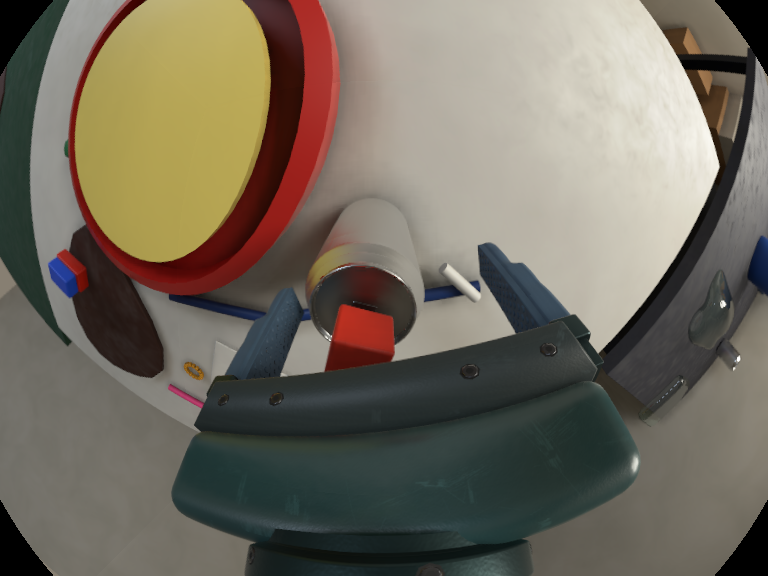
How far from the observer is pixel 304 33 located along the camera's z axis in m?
0.138

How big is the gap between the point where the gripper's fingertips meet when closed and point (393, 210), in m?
0.103

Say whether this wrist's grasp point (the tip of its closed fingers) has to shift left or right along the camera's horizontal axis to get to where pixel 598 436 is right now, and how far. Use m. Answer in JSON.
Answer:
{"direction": "right", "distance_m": 0.039}

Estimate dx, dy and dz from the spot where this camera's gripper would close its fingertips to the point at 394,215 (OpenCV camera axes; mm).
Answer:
(8, -57, 65)

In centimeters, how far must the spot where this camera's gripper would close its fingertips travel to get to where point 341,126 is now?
17.3

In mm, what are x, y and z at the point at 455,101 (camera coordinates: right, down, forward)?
(70, -183, 207)

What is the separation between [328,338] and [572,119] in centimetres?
33.7

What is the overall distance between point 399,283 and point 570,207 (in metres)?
0.267

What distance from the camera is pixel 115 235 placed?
21.3cm

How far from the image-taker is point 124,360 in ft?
1.333

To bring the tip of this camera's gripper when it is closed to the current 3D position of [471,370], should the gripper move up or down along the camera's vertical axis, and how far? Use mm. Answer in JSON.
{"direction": "down", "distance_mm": 23}

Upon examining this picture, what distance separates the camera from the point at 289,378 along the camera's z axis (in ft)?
0.226

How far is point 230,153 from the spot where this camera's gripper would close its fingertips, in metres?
0.179

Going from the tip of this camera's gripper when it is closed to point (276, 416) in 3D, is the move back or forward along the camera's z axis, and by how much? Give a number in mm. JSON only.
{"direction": "back", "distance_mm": 95}

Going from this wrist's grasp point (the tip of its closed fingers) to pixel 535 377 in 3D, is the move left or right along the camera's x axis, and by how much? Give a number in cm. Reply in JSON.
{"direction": "right", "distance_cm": 3.3}

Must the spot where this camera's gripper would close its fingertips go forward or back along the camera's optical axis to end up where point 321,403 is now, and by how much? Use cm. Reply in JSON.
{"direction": "back", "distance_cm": 9.3}

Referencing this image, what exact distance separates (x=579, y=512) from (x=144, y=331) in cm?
58.7

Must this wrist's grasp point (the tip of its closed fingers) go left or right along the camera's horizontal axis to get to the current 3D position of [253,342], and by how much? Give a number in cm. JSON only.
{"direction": "left", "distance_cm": 6.1}

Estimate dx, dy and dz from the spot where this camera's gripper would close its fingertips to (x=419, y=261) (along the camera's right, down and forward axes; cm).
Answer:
(4.0, -2.6, 14.6)

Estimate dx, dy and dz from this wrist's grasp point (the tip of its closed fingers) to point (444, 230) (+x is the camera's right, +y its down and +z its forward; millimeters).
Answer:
(66, -58, 127)
